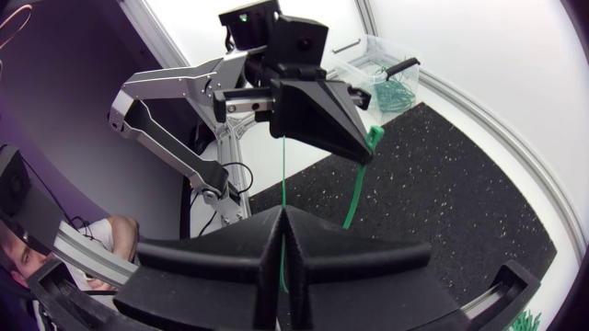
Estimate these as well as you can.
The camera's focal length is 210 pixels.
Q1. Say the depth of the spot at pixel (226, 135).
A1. 78.7 cm

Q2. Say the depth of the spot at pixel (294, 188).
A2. 52.5 cm

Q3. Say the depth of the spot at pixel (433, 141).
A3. 42.6 cm

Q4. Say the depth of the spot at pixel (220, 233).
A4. 5.7 cm

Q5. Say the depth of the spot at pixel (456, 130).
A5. 40.9 cm

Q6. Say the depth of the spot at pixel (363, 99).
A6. 21.6 cm

